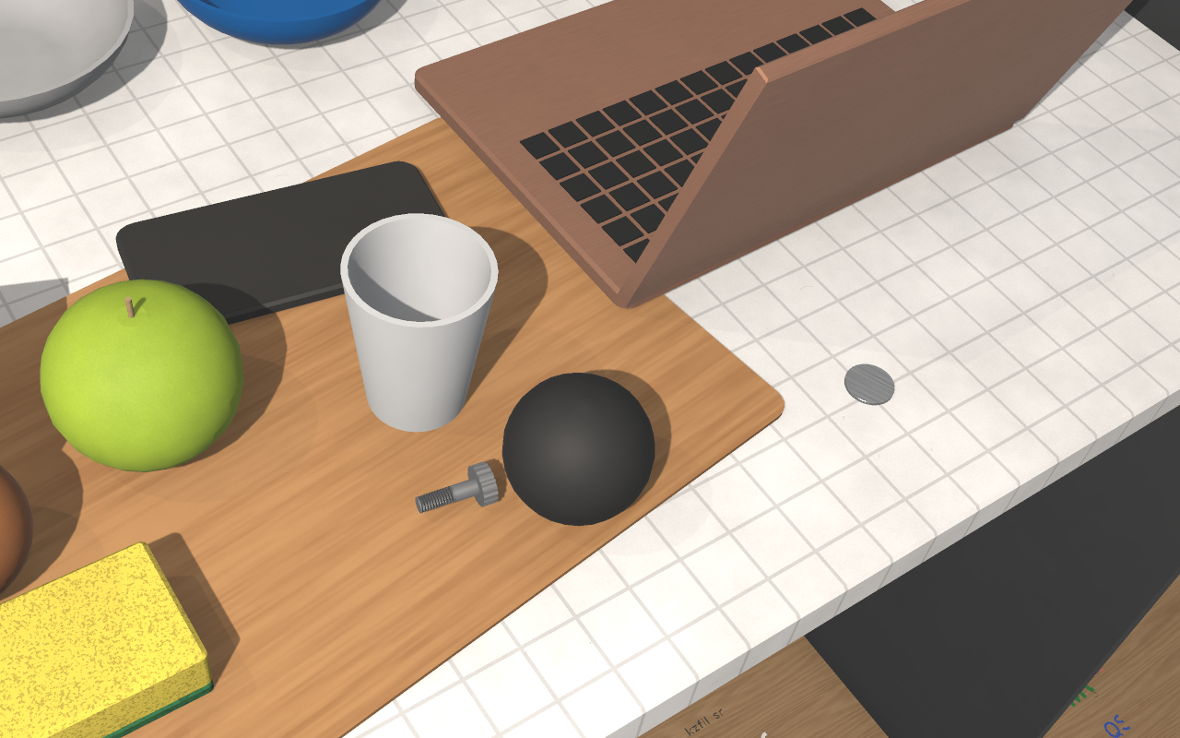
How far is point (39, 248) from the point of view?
0.691 m

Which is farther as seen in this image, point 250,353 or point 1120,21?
point 1120,21

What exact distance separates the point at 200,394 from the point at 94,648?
110mm

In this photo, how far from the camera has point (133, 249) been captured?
0.683 m

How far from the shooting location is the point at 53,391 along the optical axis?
1.859 feet

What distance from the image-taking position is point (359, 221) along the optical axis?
71.3 cm

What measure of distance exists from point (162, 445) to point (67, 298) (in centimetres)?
14.0

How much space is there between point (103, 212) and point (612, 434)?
0.312 m

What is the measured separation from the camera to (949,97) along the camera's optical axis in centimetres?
70.0

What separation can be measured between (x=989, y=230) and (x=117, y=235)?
469mm

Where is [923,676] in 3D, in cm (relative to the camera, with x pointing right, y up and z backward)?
(34.9, -32.2, -145.0)

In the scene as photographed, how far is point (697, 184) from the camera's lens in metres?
0.602

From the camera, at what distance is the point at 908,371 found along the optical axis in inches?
27.76

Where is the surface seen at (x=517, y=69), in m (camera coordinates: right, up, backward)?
(-0.042, 0.173, -0.801)

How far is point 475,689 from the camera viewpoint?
0.566 metres

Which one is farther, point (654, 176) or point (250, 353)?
point (654, 176)

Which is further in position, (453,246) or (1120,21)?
(1120,21)
